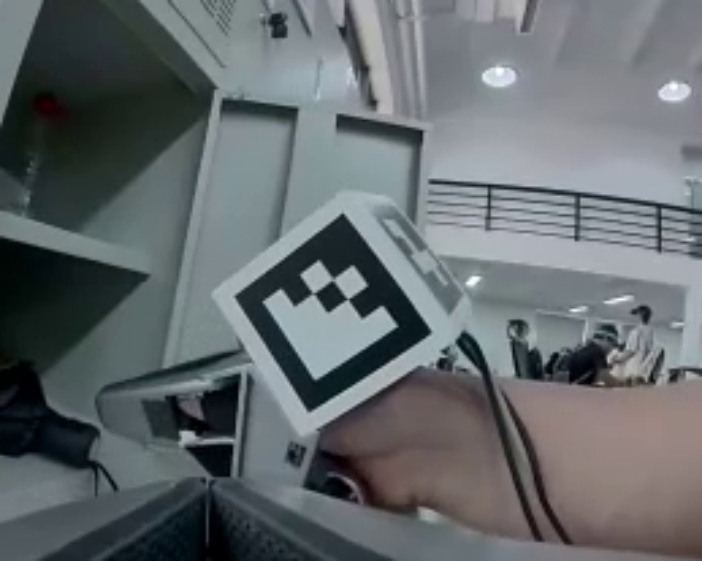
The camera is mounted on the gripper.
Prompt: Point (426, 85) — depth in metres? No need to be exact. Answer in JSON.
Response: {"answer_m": 6.0}

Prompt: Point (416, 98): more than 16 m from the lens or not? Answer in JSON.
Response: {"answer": false}

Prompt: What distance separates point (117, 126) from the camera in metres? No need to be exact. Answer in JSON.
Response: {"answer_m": 0.5}

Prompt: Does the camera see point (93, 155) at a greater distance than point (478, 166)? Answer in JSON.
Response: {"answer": false}

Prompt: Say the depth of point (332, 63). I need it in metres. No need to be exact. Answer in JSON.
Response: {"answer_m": 0.9}

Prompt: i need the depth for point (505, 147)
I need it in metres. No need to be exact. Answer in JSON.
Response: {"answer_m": 6.2}

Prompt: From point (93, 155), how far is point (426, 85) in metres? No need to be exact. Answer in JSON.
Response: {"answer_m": 6.4}

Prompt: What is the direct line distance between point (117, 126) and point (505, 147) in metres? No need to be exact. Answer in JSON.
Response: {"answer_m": 6.5}

